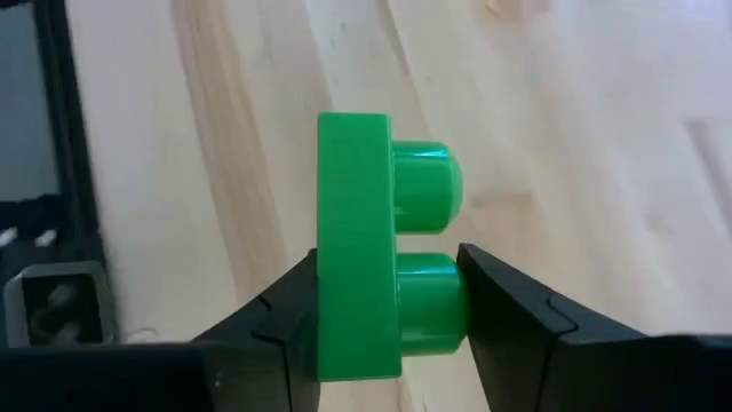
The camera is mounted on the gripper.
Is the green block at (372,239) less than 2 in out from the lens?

no

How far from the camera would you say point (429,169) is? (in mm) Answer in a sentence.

Point (429,169) sits 96 mm from the camera.

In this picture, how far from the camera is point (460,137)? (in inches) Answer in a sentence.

In this image, the depth of point (460,137) is roughly 7.7 in.

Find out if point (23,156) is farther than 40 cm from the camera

no

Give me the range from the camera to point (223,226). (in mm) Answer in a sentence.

The distance between the lens and point (223,226) is 198 mm.

